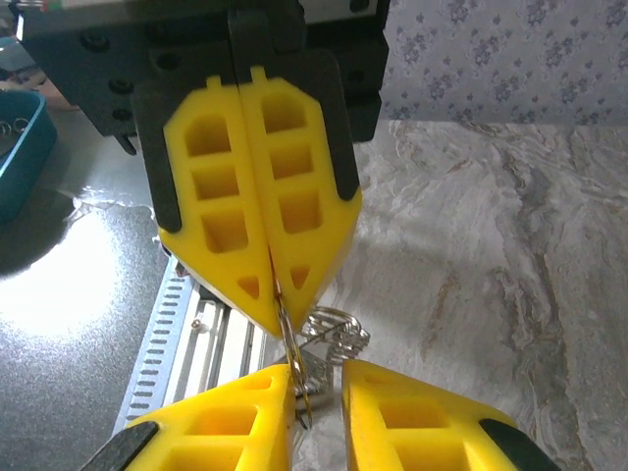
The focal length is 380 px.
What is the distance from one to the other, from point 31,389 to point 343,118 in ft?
1.441

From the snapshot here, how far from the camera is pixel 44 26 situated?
0.094m

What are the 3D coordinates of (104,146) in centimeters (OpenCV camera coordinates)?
(-33.5, -14.2, 60.4)

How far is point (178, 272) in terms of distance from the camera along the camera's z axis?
0.450 m

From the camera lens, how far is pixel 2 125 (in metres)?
0.611

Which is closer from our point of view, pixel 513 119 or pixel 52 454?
pixel 52 454

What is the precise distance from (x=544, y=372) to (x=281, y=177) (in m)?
0.403

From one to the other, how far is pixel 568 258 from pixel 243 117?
0.506 m

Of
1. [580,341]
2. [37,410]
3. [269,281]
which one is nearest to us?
[269,281]

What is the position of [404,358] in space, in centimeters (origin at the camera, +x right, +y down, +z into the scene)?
(9.2, 12.7, 39.4)

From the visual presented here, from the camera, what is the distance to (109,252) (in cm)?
47.8

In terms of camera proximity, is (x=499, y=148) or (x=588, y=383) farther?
(x=499, y=148)

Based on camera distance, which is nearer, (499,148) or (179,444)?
(179,444)

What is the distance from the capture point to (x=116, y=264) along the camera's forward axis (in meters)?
0.466

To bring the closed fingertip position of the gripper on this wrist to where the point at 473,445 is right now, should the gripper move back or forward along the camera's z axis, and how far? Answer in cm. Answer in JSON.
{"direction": "back", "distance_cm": 3.6}

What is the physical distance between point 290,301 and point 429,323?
0.359 m

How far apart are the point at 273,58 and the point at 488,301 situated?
1.361ft

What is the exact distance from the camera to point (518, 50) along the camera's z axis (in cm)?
61.0

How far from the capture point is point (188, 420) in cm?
6.5

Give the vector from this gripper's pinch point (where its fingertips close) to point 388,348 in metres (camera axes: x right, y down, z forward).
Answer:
(0.075, 0.083, 0.308)

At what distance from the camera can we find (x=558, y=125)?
645 mm

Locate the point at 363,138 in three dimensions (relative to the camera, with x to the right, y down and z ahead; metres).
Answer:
(0.020, -0.040, 0.160)

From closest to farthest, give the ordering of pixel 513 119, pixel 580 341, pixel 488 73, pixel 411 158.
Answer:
pixel 580 341, pixel 411 158, pixel 488 73, pixel 513 119

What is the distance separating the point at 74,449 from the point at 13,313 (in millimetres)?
181

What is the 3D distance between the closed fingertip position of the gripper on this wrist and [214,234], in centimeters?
4.5

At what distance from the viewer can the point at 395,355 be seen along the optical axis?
39.7 cm

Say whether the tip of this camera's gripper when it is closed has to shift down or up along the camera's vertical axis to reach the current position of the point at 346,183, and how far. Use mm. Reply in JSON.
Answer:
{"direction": "up", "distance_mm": 48}
